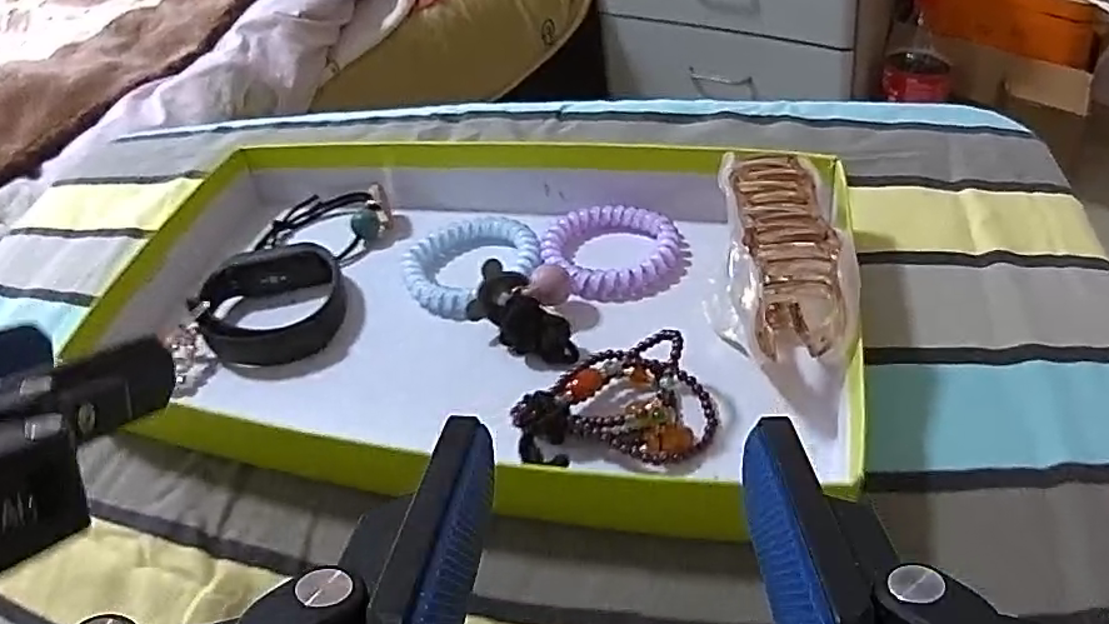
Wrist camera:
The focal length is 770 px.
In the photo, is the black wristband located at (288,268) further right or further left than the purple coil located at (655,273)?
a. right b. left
b
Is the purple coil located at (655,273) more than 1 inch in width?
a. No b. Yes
b
